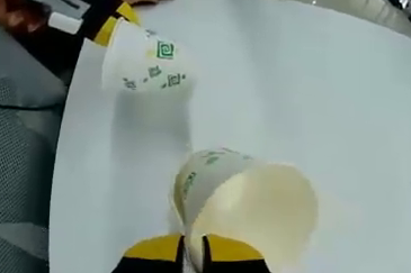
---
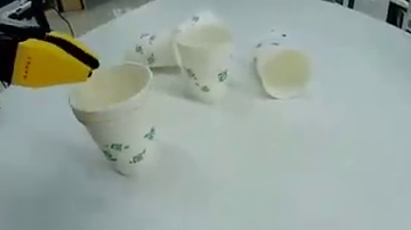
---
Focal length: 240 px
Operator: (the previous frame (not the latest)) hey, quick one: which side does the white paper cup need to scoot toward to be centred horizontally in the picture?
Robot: Right
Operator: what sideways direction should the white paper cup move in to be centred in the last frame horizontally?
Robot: Right
